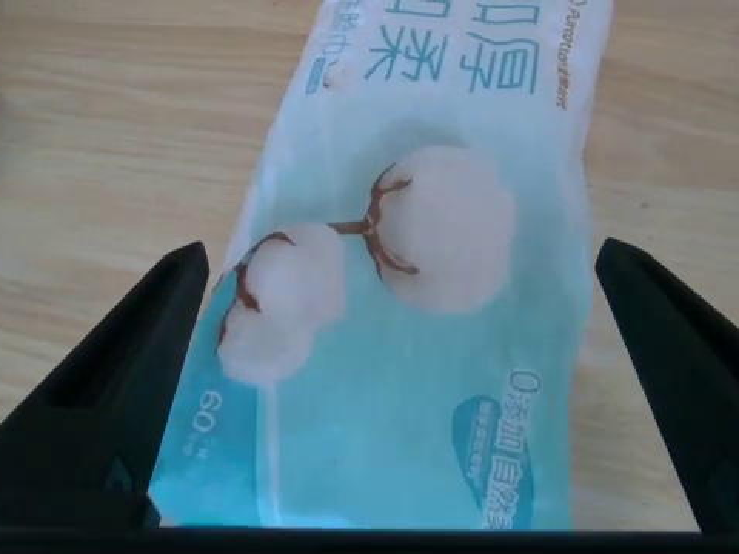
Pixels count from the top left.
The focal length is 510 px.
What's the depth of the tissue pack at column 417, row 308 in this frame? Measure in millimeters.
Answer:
About 130 mm
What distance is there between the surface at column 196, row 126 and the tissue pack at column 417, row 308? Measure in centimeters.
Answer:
About 17.5 cm
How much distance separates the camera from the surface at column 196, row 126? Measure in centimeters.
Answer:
About 24.9 cm
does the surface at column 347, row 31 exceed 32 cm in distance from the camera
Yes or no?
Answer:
No
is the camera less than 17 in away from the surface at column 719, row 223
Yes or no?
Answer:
Yes
